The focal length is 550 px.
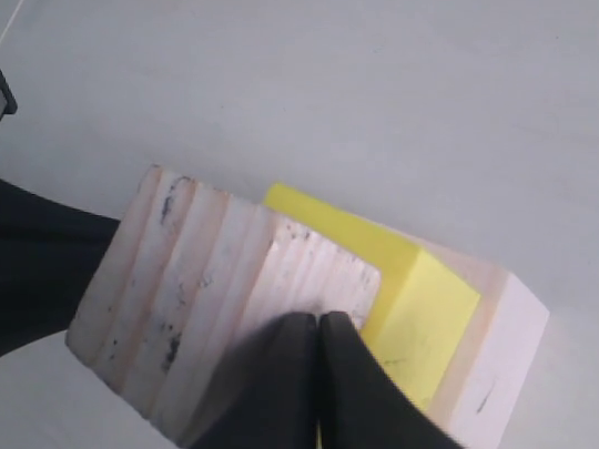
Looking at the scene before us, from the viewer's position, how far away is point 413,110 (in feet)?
1.06

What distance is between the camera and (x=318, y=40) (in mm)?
383

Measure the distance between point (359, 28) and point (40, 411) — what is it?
0.37 metres

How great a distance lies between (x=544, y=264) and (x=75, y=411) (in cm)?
33.8

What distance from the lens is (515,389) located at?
0.24 metres

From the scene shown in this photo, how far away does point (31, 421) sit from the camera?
0.43 meters

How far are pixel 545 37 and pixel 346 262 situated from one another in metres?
0.23

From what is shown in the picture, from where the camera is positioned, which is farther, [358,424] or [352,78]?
[352,78]

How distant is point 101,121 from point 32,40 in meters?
0.21

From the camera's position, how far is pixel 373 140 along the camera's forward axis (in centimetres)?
33.3

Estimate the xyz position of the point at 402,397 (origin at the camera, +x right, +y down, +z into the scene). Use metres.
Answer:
(0.015, 0.026, 0.084)

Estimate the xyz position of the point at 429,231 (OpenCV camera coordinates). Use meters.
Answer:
(0.070, 0.004, 0.295)

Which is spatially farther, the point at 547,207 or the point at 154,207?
the point at 547,207

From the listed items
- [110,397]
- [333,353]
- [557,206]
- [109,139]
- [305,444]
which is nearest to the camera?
[305,444]

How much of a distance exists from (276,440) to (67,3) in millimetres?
661

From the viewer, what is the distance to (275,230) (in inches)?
4.31

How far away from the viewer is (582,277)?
24.6 centimetres

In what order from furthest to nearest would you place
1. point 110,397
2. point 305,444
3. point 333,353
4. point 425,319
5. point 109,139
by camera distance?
1. point 109,139
2. point 110,397
3. point 425,319
4. point 333,353
5. point 305,444

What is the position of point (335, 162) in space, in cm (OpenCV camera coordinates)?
(2.3, -3.9, 34.4)

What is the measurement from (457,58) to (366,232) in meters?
0.20

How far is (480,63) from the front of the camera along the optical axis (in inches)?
12.06

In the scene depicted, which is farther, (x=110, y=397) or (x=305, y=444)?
(x=110, y=397)

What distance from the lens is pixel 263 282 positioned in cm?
11.0
